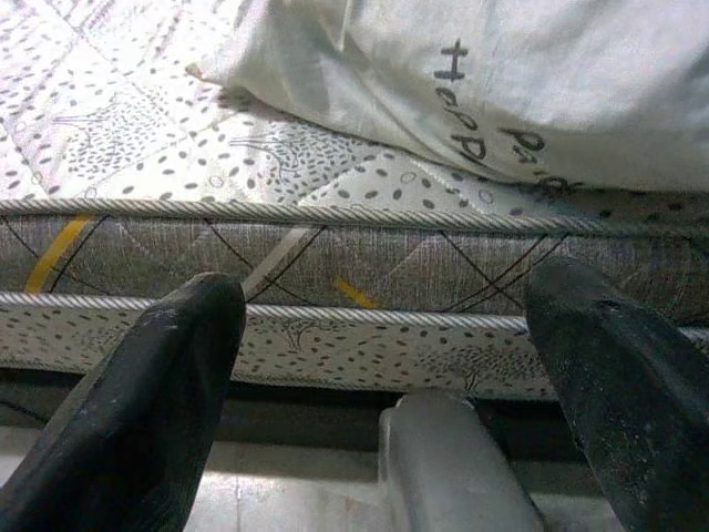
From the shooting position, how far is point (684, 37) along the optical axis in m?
0.15

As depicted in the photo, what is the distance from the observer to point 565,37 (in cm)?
17.6

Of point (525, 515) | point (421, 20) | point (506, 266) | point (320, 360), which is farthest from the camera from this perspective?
point (320, 360)

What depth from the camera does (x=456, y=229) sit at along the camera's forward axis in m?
0.26

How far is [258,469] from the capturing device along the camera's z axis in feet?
1.91

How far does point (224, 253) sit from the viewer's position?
28.1 centimetres

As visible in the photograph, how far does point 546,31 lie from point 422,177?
116 millimetres

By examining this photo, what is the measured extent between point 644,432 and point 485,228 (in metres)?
0.20

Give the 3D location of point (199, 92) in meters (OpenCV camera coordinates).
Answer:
(-0.123, -0.135, 0.351)

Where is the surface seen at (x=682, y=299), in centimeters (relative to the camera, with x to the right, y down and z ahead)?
(18.9, 2.0, 26.0)

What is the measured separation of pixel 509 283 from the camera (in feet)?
0.89

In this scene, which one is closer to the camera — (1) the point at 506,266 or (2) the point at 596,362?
(2) the point at 596,362

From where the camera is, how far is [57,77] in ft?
1.23

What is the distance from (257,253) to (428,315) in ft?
0.38

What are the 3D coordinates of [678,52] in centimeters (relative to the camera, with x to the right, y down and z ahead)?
(10.6, -7.1, 14.9)

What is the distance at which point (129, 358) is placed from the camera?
2.50 inches

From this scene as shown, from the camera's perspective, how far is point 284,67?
0.948 ft

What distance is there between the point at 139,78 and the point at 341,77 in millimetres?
195

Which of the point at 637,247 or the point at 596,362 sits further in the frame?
the point at 637,247

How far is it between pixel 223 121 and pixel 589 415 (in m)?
0.31

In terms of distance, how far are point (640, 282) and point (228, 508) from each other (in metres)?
0.53

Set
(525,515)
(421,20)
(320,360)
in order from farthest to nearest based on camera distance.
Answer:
(320,360) → (421,20) → (525,515)

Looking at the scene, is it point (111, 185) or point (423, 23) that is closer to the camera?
point (423, 23)
